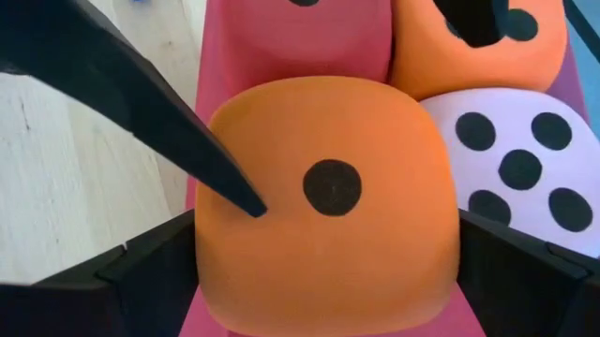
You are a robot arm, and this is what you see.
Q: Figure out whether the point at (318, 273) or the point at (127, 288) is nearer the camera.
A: the point at (127, 288)
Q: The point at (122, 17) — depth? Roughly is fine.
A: roughly 228 mm
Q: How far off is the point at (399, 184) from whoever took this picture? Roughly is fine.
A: roughly 85 mm
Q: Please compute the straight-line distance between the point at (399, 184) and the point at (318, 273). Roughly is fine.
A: roughly 34 mm
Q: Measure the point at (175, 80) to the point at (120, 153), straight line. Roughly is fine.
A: roughly 62 mm
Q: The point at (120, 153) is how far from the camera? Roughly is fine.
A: roughly 202 mm
